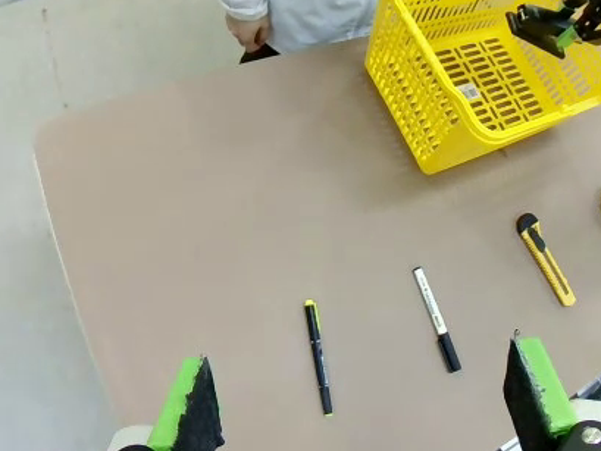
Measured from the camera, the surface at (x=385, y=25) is 60.1 cm away.
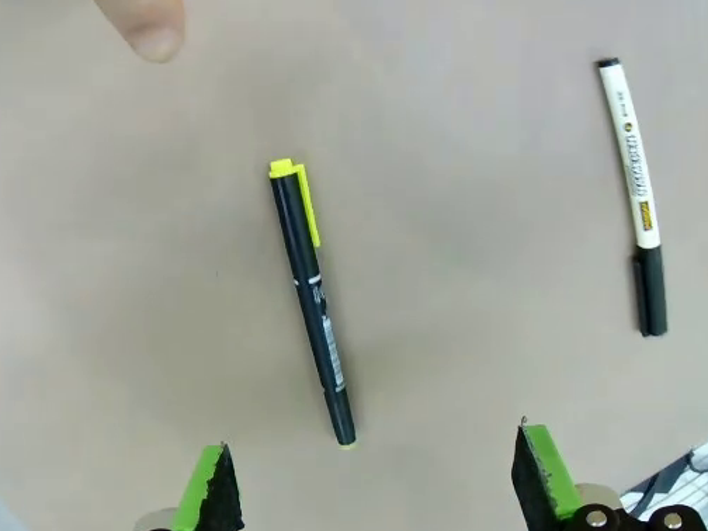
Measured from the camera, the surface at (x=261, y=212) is 19.9 cm away.
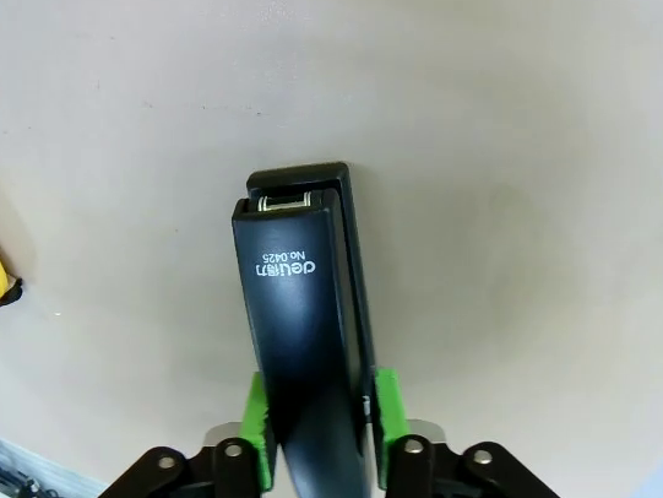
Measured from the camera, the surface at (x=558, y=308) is 16.0 cm away.
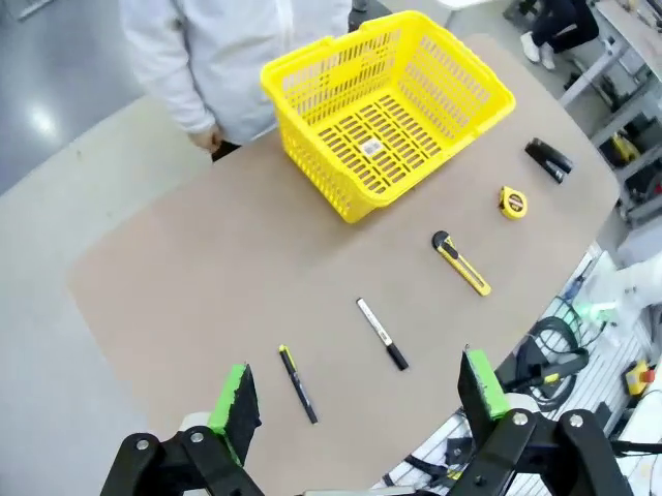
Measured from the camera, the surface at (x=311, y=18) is 67.1 cm away.
